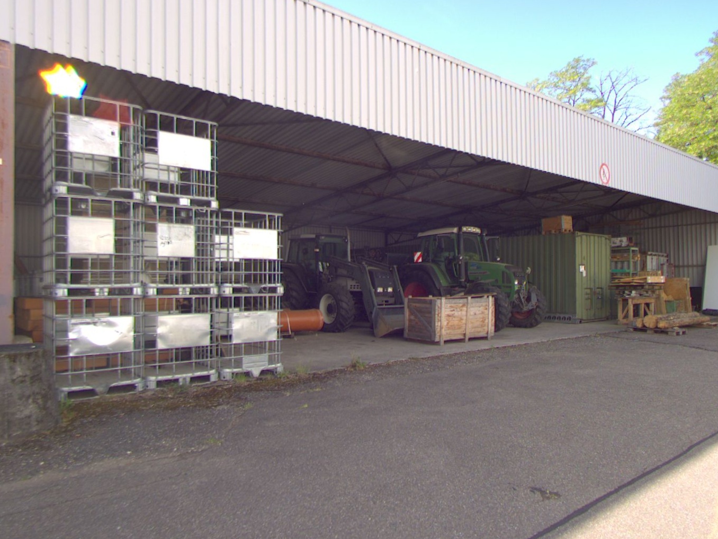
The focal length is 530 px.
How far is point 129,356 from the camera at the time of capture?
23.1ft

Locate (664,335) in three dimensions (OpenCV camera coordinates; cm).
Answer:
(748, 156, 1300)

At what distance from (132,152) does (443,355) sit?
6124 mm

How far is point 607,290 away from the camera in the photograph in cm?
1832

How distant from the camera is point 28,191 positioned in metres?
17.2

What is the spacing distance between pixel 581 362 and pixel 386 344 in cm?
380

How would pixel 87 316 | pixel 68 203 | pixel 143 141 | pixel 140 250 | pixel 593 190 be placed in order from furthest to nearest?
pixel 593 190
pixel 140 250
pixel 87 316
pixel 143 141
pixel 68 203

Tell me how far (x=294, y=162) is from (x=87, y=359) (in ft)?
33.2

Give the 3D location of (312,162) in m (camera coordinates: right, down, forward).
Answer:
(-1.45, -3.24, 16.52)

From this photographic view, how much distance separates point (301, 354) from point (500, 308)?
6.27 m

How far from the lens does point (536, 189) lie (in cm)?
2174

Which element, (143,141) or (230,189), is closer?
(143,141)

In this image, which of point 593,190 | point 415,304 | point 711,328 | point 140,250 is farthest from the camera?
point 593,190

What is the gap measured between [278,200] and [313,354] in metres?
12.2

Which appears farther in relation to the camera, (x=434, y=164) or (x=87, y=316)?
(x=434, y=164)

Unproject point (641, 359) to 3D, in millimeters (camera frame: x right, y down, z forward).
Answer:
(4975, 1513, 9347)

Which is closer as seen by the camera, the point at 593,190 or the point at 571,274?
the point at 571,274

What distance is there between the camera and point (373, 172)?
59.2 feet

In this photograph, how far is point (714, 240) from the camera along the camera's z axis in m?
23.5

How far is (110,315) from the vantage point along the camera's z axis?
733 cm

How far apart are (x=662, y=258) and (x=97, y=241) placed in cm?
2416

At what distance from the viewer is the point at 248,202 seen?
69.0ft

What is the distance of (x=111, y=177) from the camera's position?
25.5 ft
